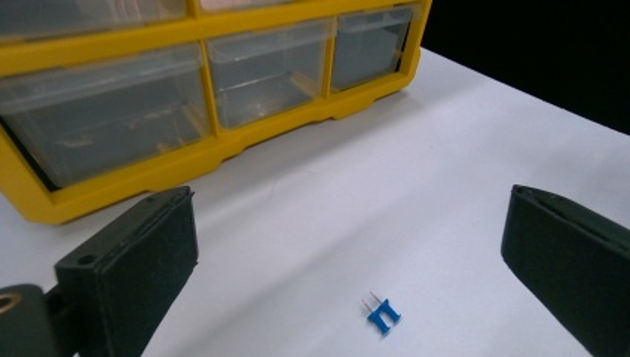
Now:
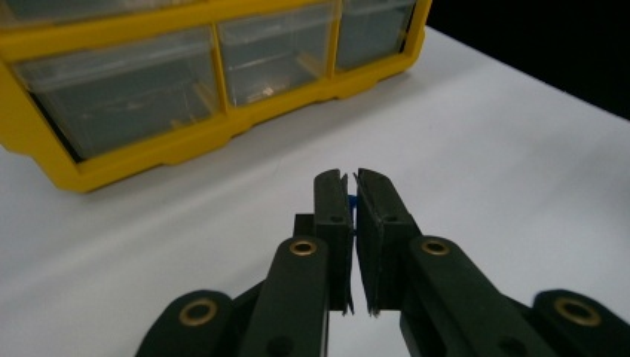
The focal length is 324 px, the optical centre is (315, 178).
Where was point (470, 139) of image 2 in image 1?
[473, 157]
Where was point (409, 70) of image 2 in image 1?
[405, 89]
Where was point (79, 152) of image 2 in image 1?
[54, 180]
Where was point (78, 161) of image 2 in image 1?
[52, 190]
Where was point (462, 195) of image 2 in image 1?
[470, 217]
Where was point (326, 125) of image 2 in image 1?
[322, 146]
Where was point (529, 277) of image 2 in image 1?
hidden
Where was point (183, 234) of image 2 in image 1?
hidden
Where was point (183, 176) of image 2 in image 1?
hidden
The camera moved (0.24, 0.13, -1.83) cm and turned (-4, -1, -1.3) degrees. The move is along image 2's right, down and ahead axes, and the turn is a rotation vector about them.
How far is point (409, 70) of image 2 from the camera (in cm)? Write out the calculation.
Same point in image 1: (405, 89)
Lens distortion: small
Without the rotation = (405, 89) rotated by (4, 1, 1.3) degrees = (415, 66)
Disparity in x = 415 − 409 = 6 px, too small to triangulate
Depth by eye ≈ 41.7 cm
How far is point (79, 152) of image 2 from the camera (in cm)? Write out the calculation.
Same point in image 1: (54, 180)
Lens distortion: small
Without the rotation = (54, 180) rotated by (4, 1, 1.3) degrees = (63, 152)
Disparity in x = 63 − 79 = -16 px
Pixels from centre = 63 − 315 = -252 px
Depth = (focal length × move right − pixels from centre × move ahead) / disparity = (324 × 0.24 − (-252) × (-1.83)) / (-16) = (77.76 − 461.16) / (-16) = -383.4 / (-16) = 24.0 cm
